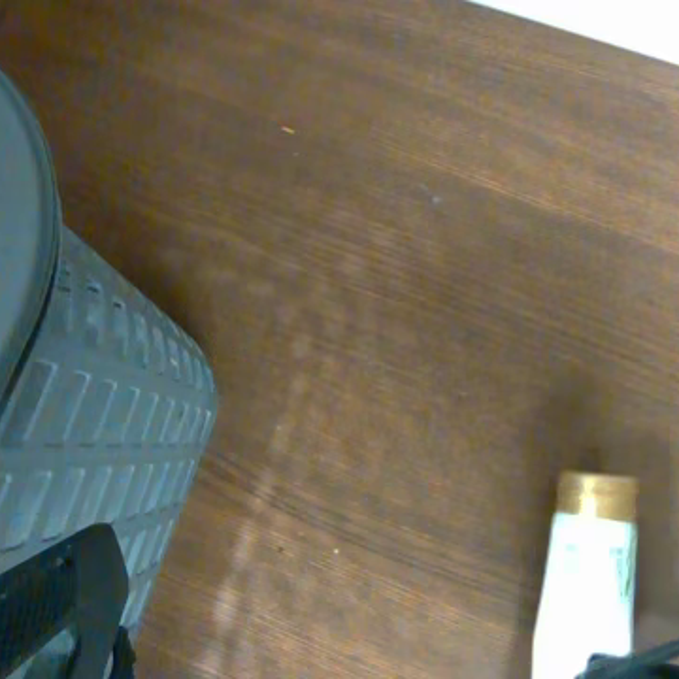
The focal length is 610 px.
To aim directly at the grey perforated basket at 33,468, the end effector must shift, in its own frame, down.
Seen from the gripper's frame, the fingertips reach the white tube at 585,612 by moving 92 millimeters to the right, 228 millimeters down and 180 millimeters forward.
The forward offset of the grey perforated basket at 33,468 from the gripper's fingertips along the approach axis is 91 millimeters.
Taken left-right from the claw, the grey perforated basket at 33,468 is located 131 millimeters to the left.
